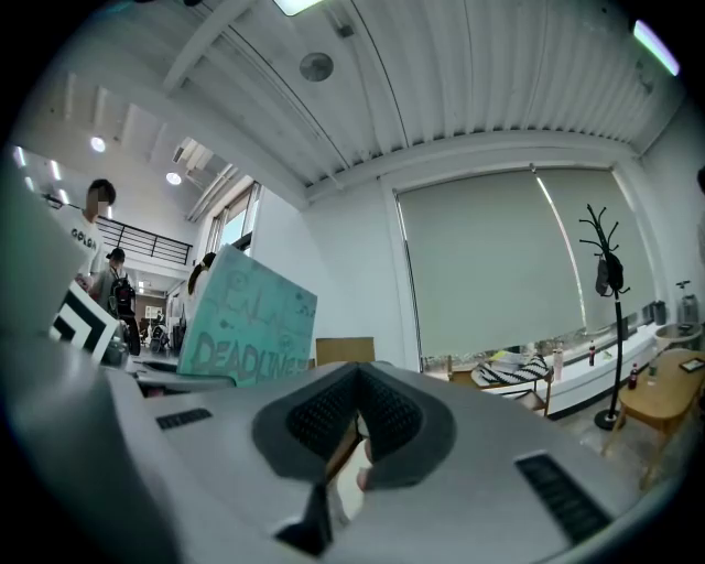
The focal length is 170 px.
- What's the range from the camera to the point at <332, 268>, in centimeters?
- That's 179.0 cm.
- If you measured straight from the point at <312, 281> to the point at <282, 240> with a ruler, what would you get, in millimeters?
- I get 869 mm.
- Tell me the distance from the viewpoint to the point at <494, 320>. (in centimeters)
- Roughly 123.8 cm.
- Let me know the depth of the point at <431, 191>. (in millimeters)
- Its depth is about 1656 mm.
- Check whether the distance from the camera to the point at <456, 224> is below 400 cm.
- Yep.
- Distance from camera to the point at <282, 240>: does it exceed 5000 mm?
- Nope.
